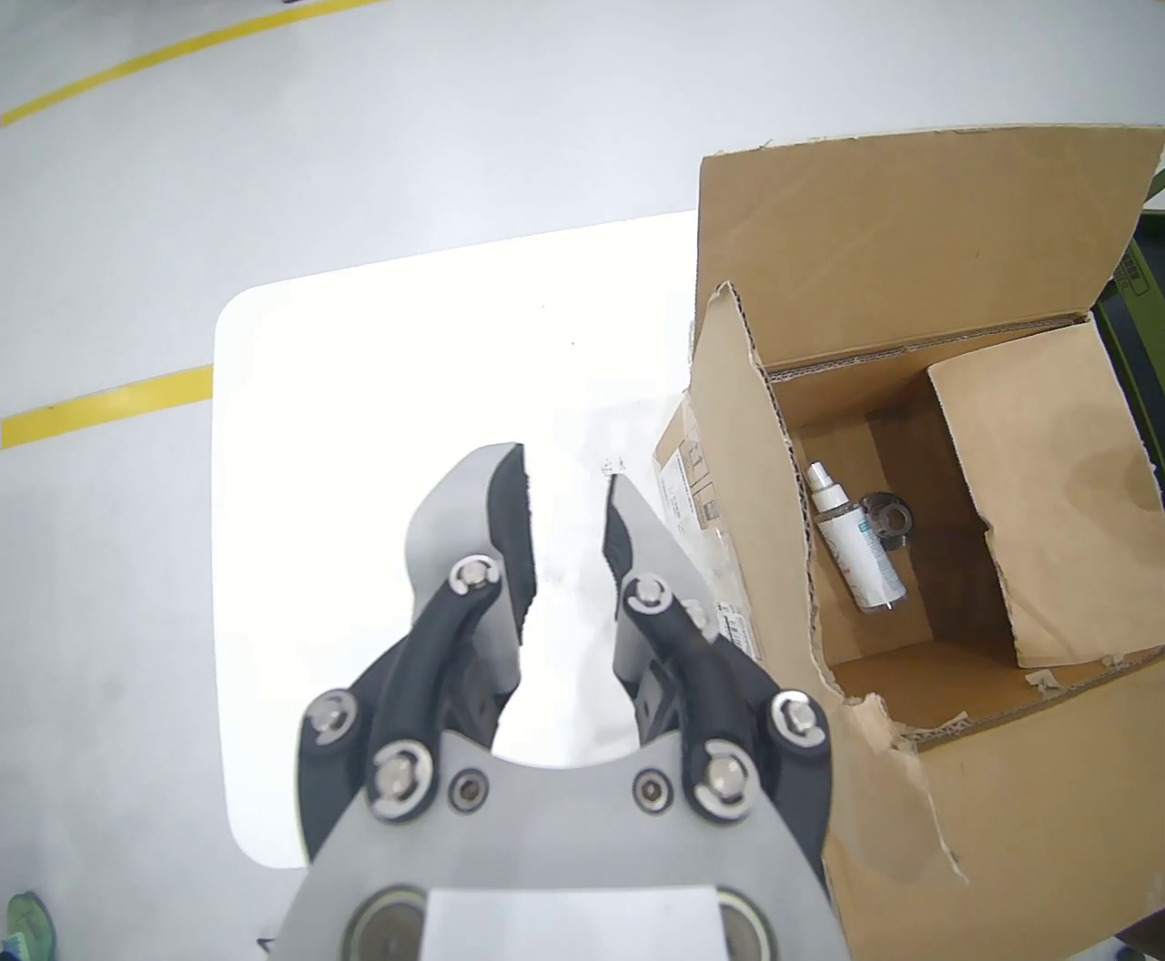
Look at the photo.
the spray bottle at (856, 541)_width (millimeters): 39
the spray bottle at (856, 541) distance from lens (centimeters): 37.2
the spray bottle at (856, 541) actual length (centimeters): 13.9
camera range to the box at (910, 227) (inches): 8.7
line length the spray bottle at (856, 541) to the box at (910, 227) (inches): 9.9
